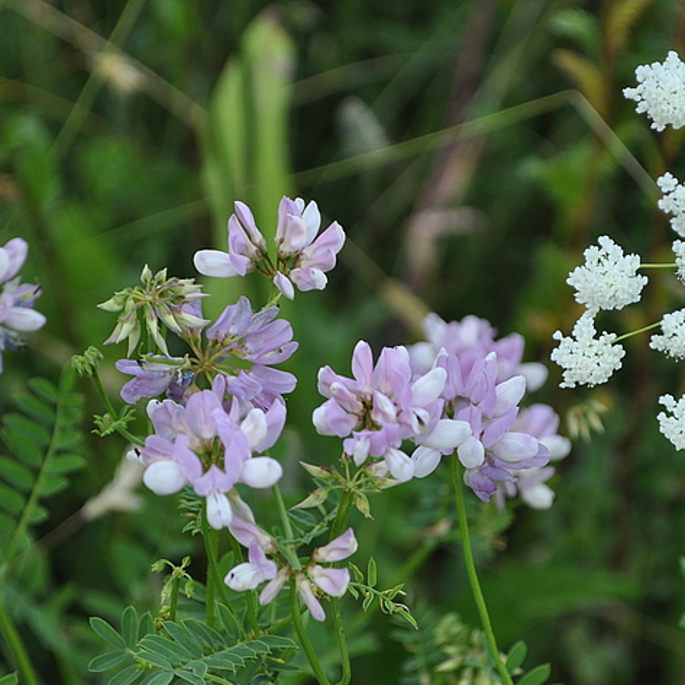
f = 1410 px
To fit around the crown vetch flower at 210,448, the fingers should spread 2.3 centimetres.
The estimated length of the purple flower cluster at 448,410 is 4.4 centimetres.
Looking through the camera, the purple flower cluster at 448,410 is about 25.2 centimetres away.
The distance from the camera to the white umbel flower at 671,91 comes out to 24.1 centimetres.
